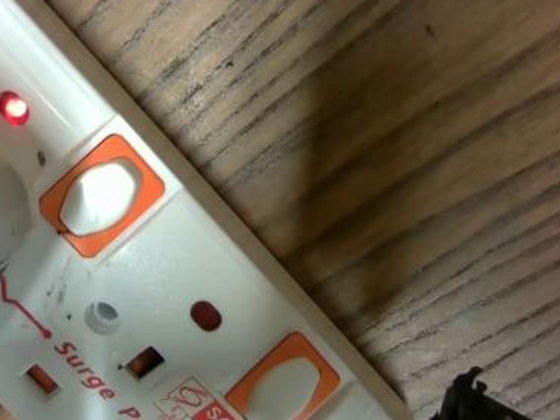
What distance is the surface at (220, 290) from the camera at? Reply in plain English.
Answer: From where the picture was taken, the surface at (220, 290) is about 10.0 centimeters away.
How far off is the surface at (168, 312) from whoever took this picture? Reply in plain English.
Answer: The z-distance from the camera to the surface at (168, 312) is 9.8 centimeters.
Tell me the distance between the surface at (92, 306) and the surface at (220, 290). Reply in plain English.
Answer: The straight-line distance between the surface at (92, 306) and the surface at (220, 290) is 2.7 centimeters.
For the log: distance between the surface at (168, 312) and the surface at (286, 381)? Reply in plain English.
Answer: The vector from the surface at (168, 312) to the surface at (286, 381) has a length of 2.9 centimeters.
depth from camera for the surface at (86, 217)
Reply in plain English.
Answer: The distance from the camera to the surface at (86, 217) is 9.3 centimeters.
Measure how far the surface at (98, 60) and the surface at (86, 217) are from each other. Reply in plain English.
Answer: The 3D distance between the surface at (98, 60) and the surface at (86, 217) comes to 4.0 centimeters.
Quick one: depth of the surface at (244, 252)? Reply in plain English.
Answer: The range from the camera to the surface at (244, 252) is 10.3 centimeters.
